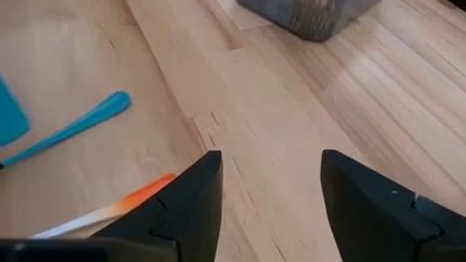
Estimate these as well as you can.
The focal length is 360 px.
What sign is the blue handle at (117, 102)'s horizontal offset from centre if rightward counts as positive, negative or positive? negative
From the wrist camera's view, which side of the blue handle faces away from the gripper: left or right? left
